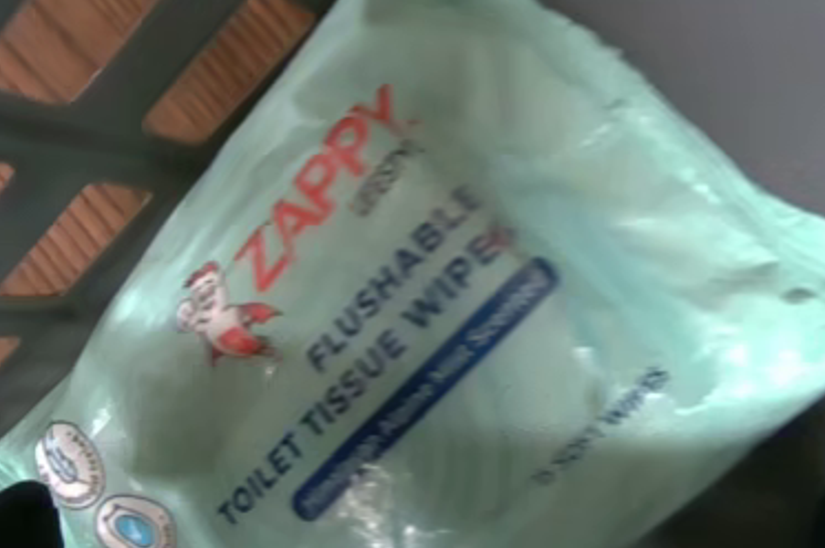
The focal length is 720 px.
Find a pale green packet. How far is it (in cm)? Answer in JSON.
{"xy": [476, 317], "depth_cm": 9.3}
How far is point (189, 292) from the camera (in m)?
0.10
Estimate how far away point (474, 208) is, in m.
0.09
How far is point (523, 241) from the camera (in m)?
0.09
